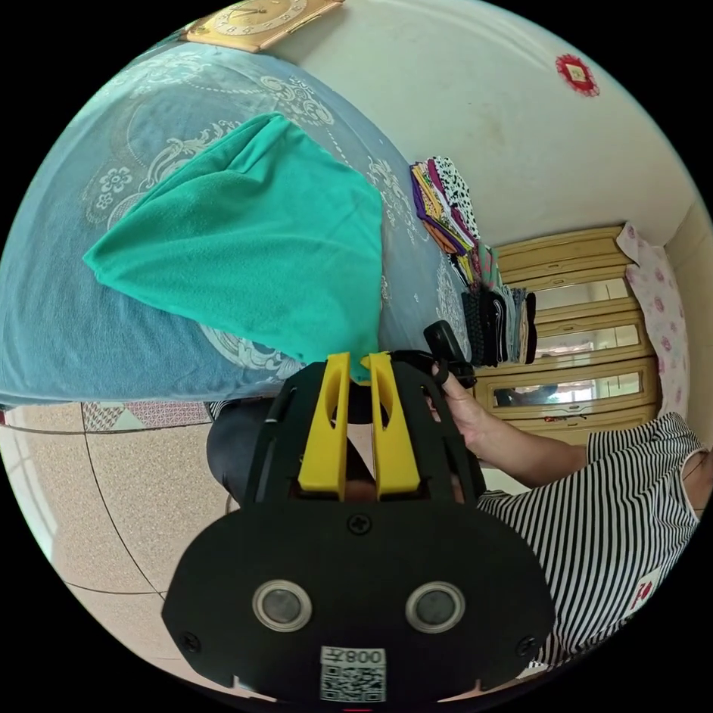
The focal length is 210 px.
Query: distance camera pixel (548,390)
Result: approx. 137.9 centimetres
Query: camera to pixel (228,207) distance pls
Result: approx. 16.3 centimetres
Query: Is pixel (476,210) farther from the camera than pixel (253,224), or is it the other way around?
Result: pixel (476,210)
